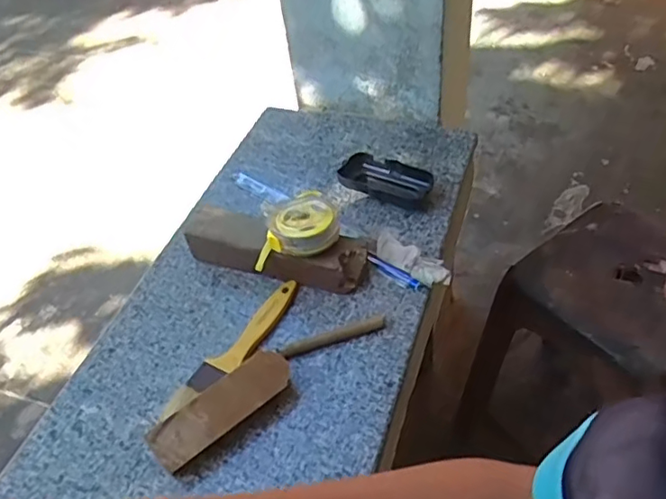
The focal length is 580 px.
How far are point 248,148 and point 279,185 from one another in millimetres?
89

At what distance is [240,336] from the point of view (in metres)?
0.553

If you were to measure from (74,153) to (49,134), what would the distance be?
24.1 centimetres

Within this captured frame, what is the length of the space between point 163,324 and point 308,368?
16.1 centimetres

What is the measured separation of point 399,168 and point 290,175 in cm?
13.6

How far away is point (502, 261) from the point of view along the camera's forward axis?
141.8 cm

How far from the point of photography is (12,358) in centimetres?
161.7

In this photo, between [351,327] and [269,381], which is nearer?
[269,381]

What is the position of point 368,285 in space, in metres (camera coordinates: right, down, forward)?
(0.036, 0.036, 0.585)

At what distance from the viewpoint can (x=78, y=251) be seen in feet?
6.248

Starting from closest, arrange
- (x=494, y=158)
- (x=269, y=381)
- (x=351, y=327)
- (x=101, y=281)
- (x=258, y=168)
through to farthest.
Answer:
1. (x=269, y=381)
2. (x=351, y=327)
3. (x=258, y=168)
4. (x=494, y=158)
5. (x=101, y=281)

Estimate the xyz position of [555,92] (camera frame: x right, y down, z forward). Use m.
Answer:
(0.787, -0.556, 1.998)

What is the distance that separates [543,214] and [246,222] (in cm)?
111.9

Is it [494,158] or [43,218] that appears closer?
[494,158]

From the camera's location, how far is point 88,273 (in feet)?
5.988

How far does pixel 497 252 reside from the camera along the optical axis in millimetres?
1423

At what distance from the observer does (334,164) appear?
722 millimetres

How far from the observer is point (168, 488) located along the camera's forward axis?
473mm

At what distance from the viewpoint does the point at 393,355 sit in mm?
529

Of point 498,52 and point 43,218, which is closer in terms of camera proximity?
point 43,218

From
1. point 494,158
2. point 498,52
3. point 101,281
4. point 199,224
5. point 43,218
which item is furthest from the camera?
point 498,52

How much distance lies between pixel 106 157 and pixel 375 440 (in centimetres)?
191.9

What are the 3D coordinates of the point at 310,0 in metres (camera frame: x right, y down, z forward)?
(-0.027, -0.303, 0.705)
